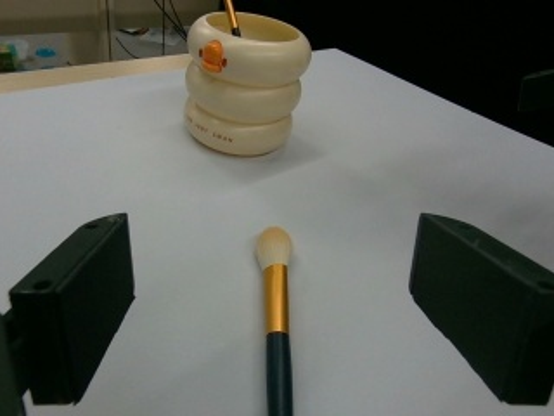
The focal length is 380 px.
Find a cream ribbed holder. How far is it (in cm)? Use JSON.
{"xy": [246, 70], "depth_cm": 28.0}
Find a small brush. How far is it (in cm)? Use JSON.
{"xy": [274, 240], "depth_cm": 24.4}
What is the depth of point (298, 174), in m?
0.33
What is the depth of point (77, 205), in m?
0.26
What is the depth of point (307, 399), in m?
0.18
